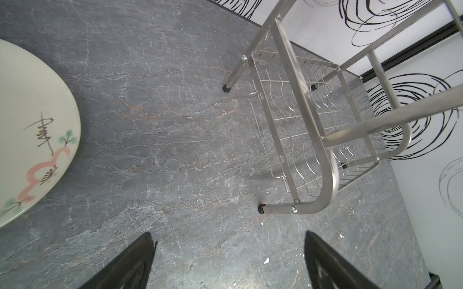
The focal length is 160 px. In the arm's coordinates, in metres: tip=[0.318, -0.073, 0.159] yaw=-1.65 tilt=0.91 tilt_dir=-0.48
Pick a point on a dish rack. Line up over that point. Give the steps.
Dish rack: pixel (319, 143)
Spot straight below the gripper: (177, 222)
Error right in the picture ≈ 0.110 m
Error up in the picture ≈ 0.077 m
Picture right, in the arm's axes = (cos(yaw), sin(yaw)) = (cos(-1.65), sin(-1.65)) = (-0.079, -0.997)
Picture up, in the arm's axes = (-sin(yaw), cos(yaw)) = (0.997, -0.079)
Move = error right × picture right + error up × picture up = 0.110 × (-0.079, -0.997) + 0.077 × (0.997, -0.079) = (0.068, -0.116) m
Target = tip + move = (0.318, -0.073) + (0.068, -0.116) = (0.386, -0.189) m
Length of the move = √(0.068² + (-0.116)²) = 0.134 m
Lined up before the move (within 0.02 m)? 0.134 ≥ 0.02, so no
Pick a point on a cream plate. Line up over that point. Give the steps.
Cream plate: pixel (39, 112)
Spot straight below the gripper: (177, 222)
Error right in the picture ≈ -0.165 m
Error up in the picture ≈ 0.111 m
Picture right, in the arm's axes = (cos(yaw), sin(yaw)) = (cos(-1.65), sin(-1.65)) = (-0.079, -0.997)
Picture up, in the arm's axes = (-sin(yaw), cos(yaw)) = (0.997, -0.079)
Move = error right × picture right + error up × picture up = -0.165 × (-0.079, -0.997) + 0.111 × (0.997, -0.079) = (0.124, 0.156) m
Target = tip + move = (0.318, -0.073) + (0.124, 0.156) = (0.442, 0.083) m
Length of the move = √(0.124² + 0.156²) = 0.199 m
Lined up before the move (within 0.02 m)? 0.199 ≥ 0.02, so no
